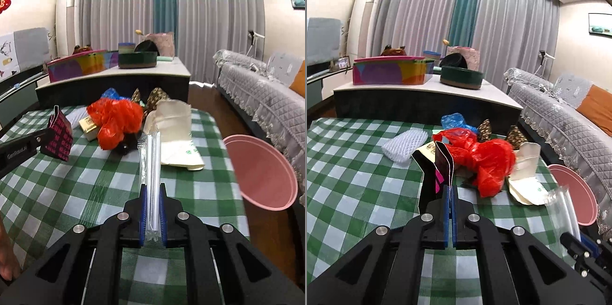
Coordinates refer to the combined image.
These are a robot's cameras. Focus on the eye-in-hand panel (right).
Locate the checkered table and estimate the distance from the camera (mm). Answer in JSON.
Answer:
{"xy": [333, 169], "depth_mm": 194}

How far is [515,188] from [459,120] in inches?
6.73

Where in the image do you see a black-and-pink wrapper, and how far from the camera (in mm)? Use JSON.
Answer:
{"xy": [437, 169], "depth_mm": 135}

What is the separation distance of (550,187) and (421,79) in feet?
1.43

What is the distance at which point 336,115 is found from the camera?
1.121 ft

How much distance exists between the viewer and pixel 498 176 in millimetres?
192

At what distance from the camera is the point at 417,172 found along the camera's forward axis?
0.25m

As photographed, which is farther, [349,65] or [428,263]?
[349,65]

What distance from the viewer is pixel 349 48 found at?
41.84 inches

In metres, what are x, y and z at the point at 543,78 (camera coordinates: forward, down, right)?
(1.838, -1.197, 1.395)

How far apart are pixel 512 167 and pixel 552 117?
35.15 inches

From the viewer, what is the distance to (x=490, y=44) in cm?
161.5

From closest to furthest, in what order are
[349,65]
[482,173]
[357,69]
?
[482,173] → [357,69] → [349,65]

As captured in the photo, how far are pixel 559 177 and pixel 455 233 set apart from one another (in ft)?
1.72

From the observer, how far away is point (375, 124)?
0.34 meters

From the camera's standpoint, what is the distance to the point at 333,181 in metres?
0.18

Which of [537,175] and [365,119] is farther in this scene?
[365,119]

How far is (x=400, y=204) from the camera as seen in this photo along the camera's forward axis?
18.6cm

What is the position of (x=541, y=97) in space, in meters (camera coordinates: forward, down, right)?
(0.987, -0.443, 0.676)
